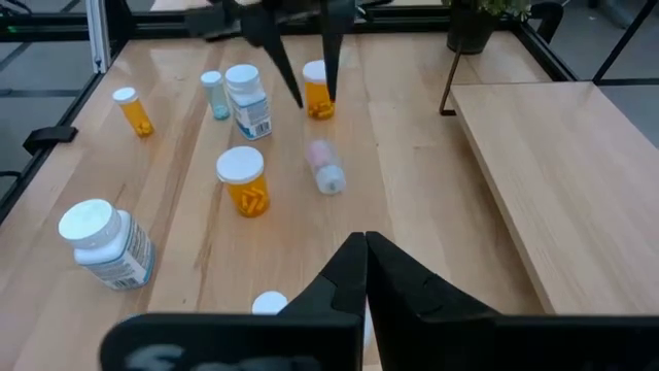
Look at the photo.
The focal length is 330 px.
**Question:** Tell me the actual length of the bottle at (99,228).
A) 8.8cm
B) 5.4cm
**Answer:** A)

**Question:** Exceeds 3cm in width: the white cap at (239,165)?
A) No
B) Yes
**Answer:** B)

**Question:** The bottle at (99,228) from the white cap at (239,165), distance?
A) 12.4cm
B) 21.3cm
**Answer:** A)

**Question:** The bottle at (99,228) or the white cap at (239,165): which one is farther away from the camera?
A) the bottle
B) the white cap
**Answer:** B)

